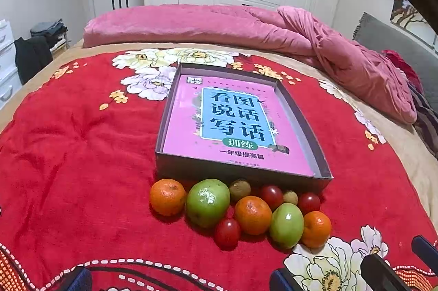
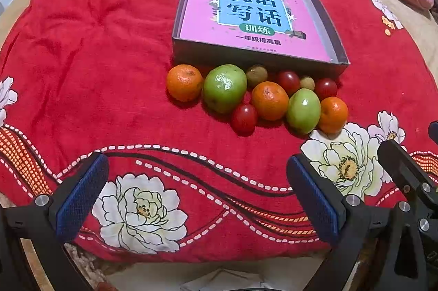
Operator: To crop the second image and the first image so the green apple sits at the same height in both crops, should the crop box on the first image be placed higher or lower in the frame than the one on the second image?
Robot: lower
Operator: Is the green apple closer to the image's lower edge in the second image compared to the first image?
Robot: no
